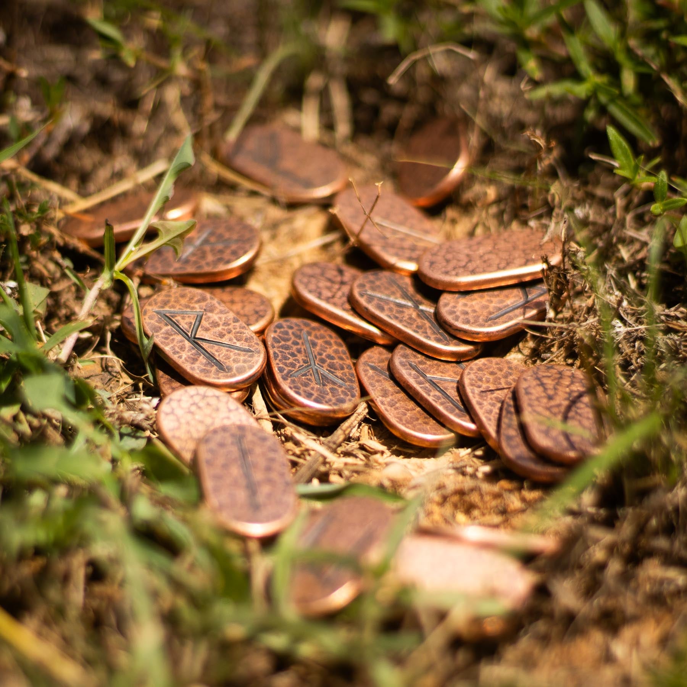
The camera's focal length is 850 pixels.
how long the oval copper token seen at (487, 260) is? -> 0.025 m.
